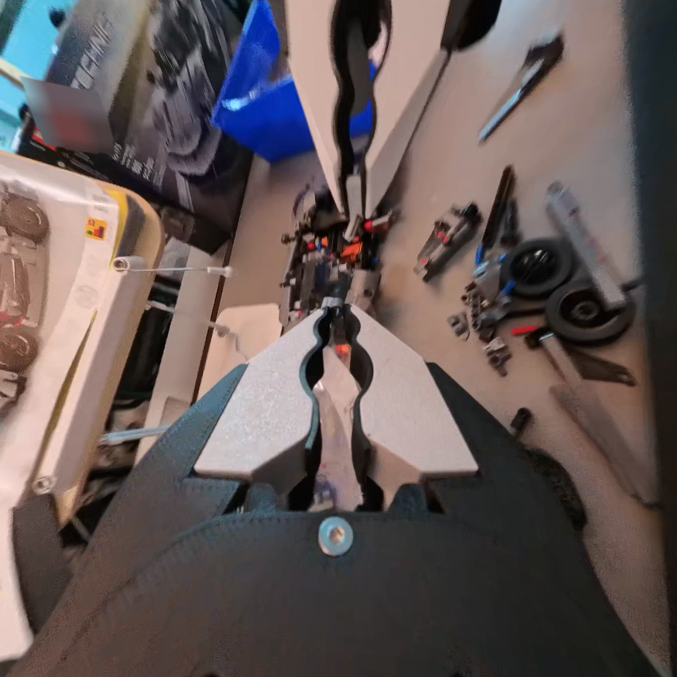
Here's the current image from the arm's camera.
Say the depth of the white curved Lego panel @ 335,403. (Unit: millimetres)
275 millimetres.
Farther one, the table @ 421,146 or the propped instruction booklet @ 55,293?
The table.
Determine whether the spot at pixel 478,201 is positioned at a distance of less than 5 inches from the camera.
No.
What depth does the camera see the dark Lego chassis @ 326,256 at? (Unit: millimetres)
274 millimetres.
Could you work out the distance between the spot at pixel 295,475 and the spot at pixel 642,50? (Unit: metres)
0.337 metres.
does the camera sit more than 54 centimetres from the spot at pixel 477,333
No.
